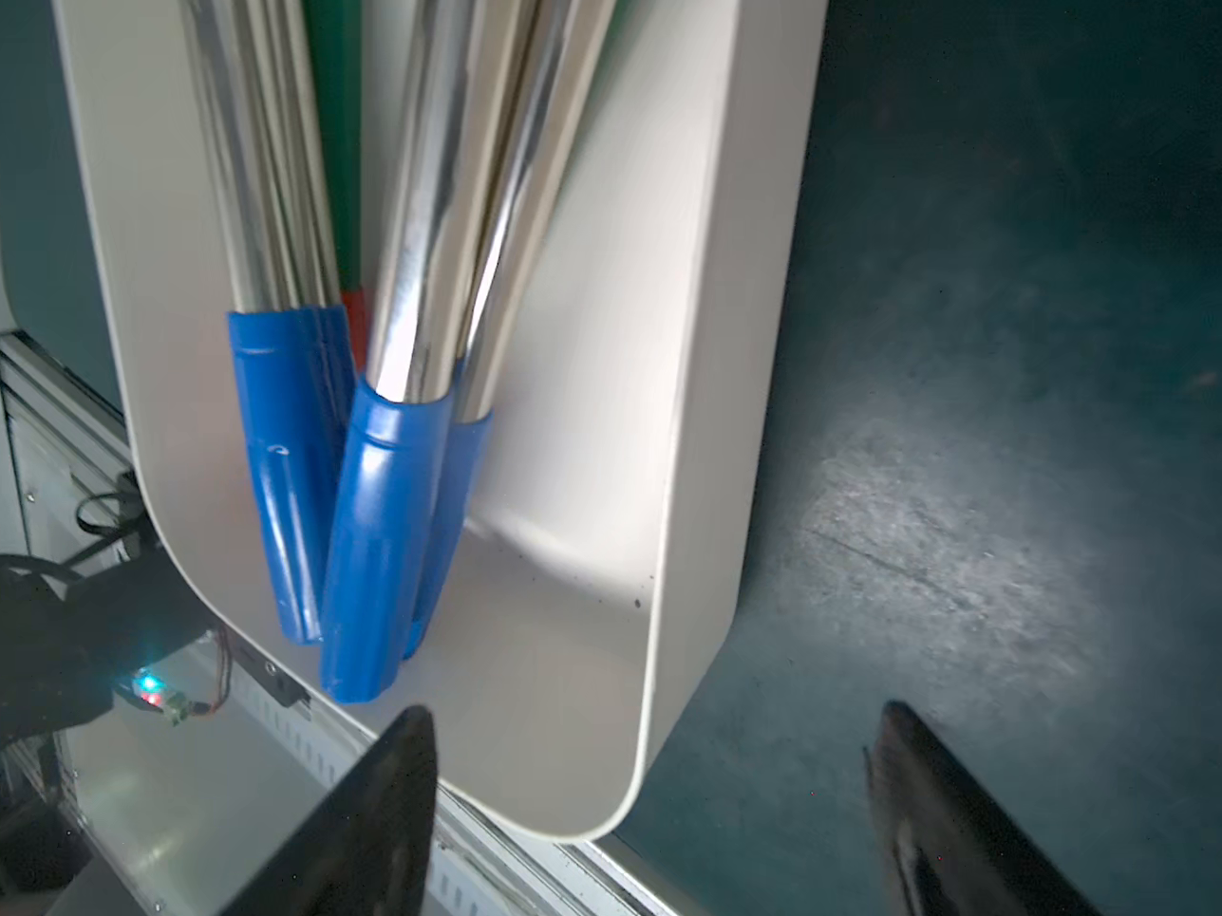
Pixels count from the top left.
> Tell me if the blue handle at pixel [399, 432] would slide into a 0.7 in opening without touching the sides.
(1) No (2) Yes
1
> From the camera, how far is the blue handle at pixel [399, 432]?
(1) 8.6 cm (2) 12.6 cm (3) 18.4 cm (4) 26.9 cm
3
